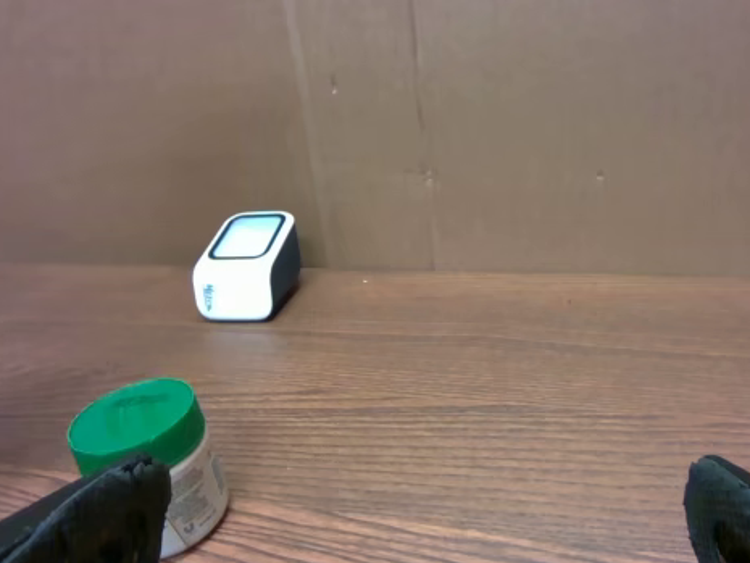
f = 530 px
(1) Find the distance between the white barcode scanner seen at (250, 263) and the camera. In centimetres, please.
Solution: around 55.2 centimetres
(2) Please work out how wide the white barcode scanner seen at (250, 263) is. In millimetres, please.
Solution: around 111 millimetres
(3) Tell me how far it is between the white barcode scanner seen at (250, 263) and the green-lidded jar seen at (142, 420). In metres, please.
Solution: around 0.286 metres
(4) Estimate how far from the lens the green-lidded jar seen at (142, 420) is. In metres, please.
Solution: around 0.286 metres
